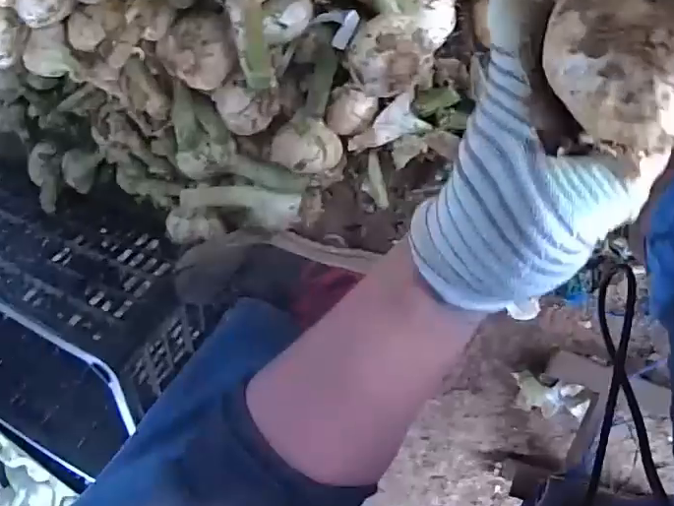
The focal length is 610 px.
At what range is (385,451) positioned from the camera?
0.972 feet

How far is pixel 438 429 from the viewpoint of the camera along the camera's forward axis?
2.417 feet

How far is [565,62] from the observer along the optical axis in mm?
167

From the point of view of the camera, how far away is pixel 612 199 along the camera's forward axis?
17.7 centimetres

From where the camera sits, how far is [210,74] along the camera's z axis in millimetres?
418

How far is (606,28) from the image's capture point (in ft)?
0.508

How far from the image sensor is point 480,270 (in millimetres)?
209

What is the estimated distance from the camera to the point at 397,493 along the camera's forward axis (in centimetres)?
84.0
